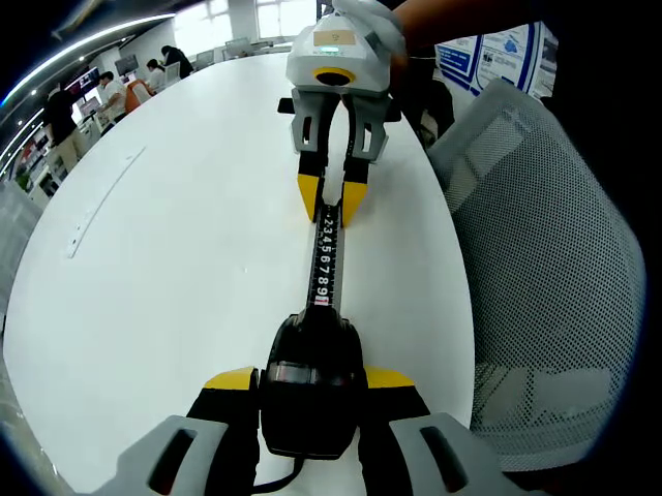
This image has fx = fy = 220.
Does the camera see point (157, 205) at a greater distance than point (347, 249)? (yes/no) yes
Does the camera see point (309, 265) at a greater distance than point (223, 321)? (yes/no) yes
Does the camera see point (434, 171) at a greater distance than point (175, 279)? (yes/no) yes
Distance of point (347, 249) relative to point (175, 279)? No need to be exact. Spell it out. one hundred seventy-seven millimetres
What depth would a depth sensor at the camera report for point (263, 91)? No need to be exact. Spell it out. four hundred forty millimetres
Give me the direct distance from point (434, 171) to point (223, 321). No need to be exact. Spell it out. three hundred sixty-eight millimetres
